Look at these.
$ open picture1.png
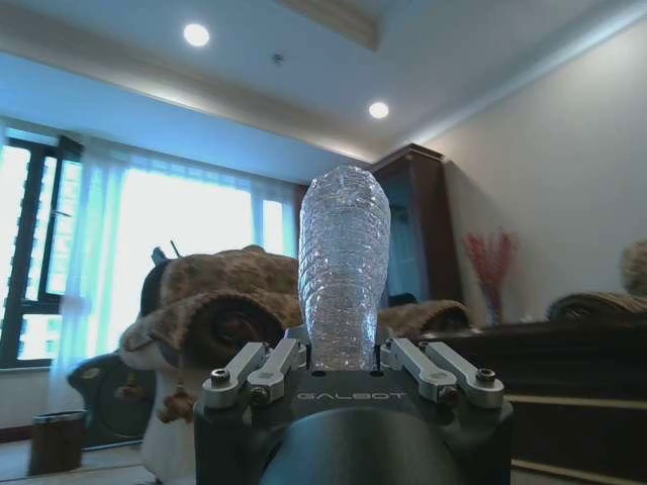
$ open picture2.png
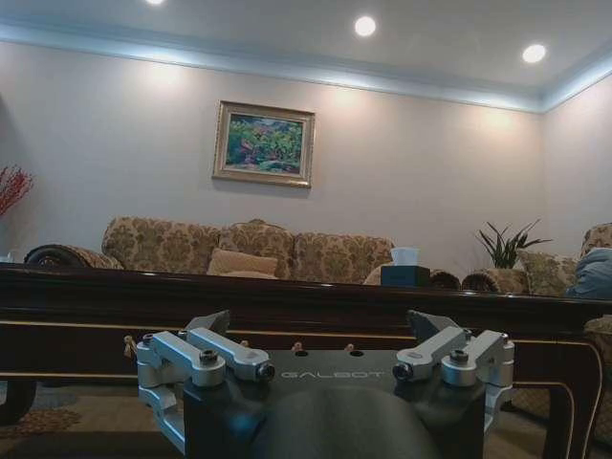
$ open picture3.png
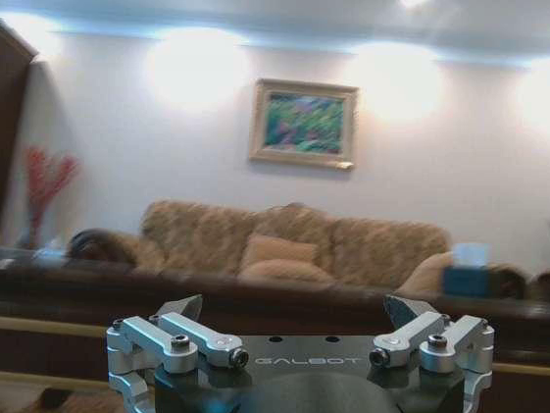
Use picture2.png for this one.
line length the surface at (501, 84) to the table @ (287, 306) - 3.64 m
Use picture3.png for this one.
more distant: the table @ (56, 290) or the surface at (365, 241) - the surface at (365, 241)
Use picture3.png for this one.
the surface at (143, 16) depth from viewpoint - 3.11 m
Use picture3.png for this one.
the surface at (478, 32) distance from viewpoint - 3.02 m
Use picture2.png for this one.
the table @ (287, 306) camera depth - 0.75 m
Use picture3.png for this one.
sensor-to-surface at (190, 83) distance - 3.03 m
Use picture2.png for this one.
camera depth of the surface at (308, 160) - 3.07 m
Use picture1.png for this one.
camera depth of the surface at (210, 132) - 3.32 m
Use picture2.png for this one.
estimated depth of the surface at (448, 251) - 3.15 m
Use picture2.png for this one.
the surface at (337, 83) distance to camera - 3.24 m
